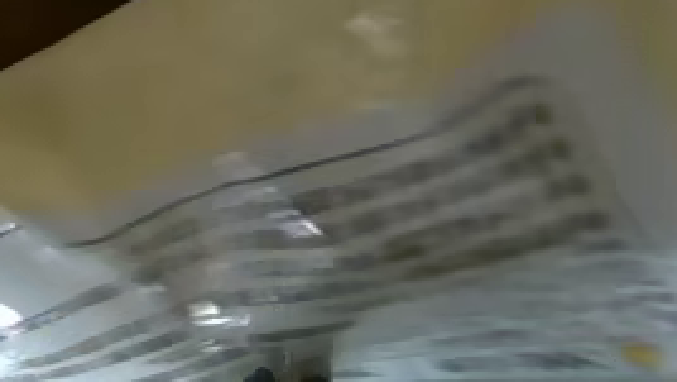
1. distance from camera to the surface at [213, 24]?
87 mm
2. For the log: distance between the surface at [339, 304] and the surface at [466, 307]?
15 mm
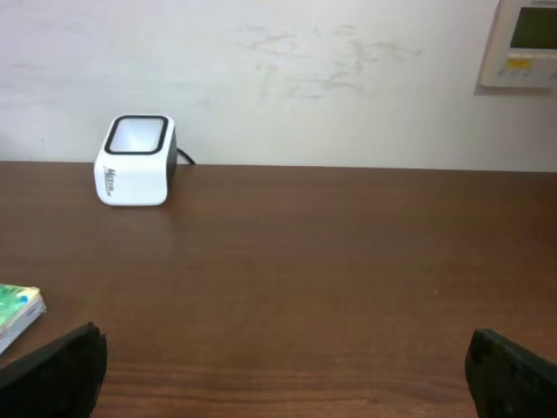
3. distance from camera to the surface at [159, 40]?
532 mm
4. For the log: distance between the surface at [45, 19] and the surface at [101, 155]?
219 mm
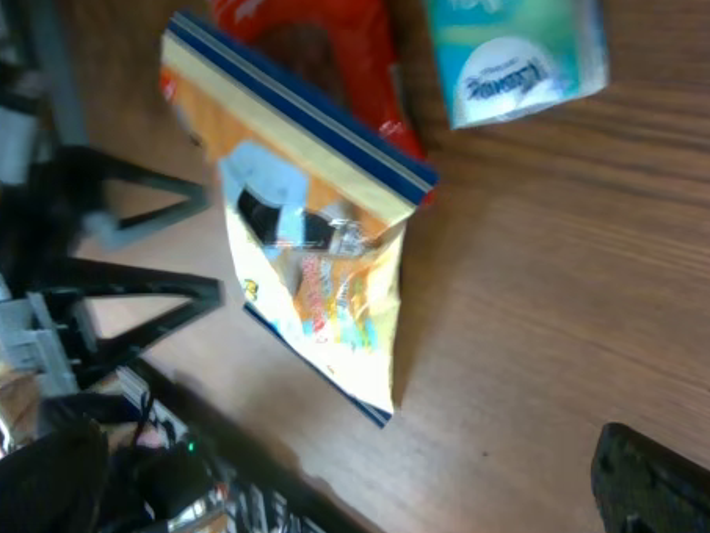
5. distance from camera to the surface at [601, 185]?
194 mm
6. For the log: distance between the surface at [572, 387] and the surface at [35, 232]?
265 mm
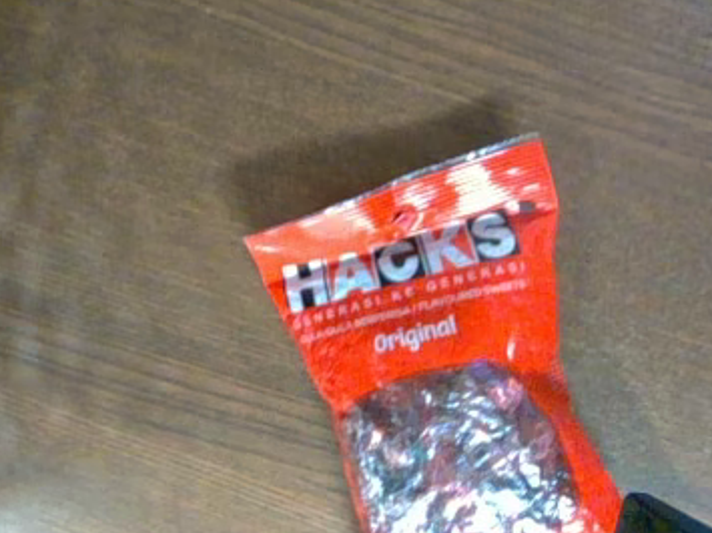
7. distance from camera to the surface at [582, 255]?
270 mm
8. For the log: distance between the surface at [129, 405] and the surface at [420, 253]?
142 mm
